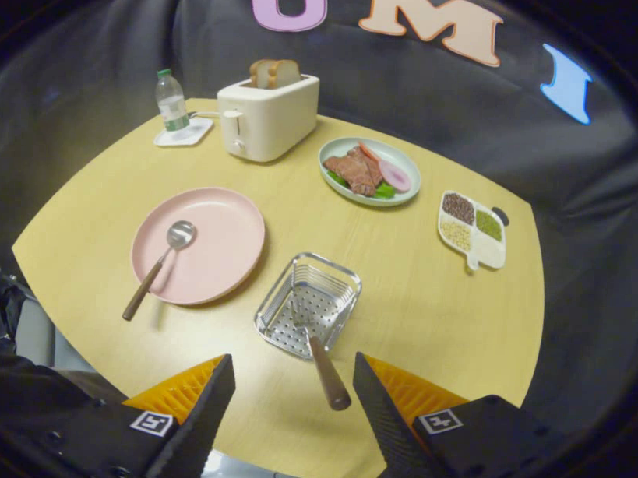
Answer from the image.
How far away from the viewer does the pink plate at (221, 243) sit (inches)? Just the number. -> 14.2
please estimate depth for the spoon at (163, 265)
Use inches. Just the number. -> 12.9
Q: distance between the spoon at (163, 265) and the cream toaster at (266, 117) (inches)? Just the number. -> 12.5
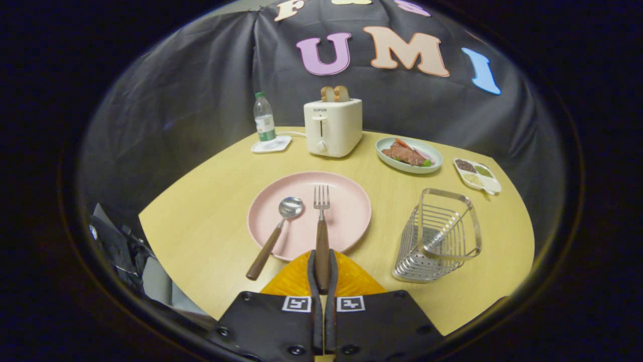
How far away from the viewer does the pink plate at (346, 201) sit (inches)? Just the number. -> 11.9
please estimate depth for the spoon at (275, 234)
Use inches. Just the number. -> 8.6
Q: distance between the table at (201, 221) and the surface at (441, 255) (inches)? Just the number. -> 15.9
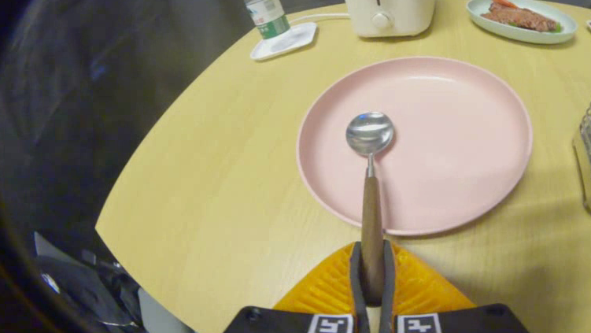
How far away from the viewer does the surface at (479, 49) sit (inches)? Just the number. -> 9.8
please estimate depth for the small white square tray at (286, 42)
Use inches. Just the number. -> 18.0
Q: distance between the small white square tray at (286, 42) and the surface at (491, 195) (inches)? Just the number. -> 18.3
